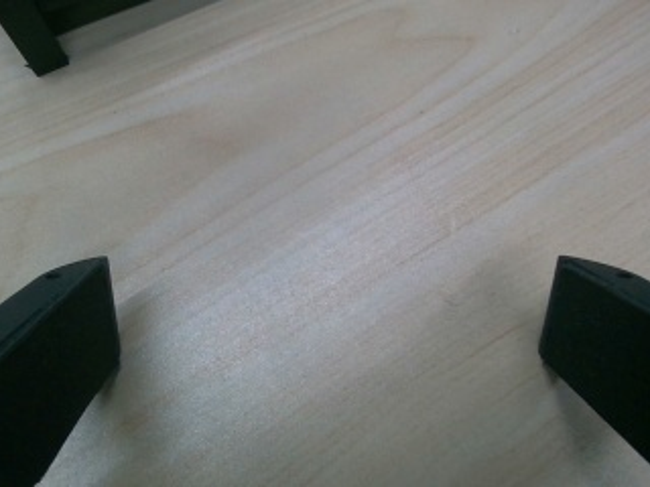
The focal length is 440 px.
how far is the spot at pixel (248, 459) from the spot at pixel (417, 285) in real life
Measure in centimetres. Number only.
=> 6.2
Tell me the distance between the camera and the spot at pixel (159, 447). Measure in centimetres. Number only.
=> 10.0
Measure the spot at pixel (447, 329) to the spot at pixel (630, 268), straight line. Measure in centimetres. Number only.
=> 5.7
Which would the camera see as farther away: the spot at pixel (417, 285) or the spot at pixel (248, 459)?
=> spot at pixel (417, 285)
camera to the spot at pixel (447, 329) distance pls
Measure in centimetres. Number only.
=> 11.8
